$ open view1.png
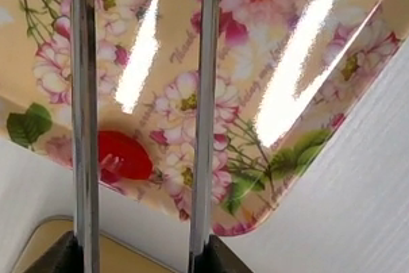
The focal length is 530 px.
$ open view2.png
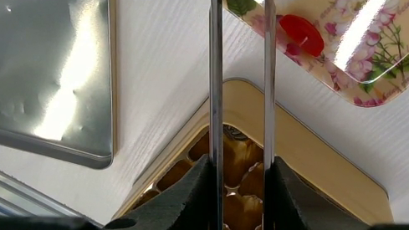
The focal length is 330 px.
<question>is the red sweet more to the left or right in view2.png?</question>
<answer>right</answer>
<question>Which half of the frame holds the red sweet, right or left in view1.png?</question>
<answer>left</answer>
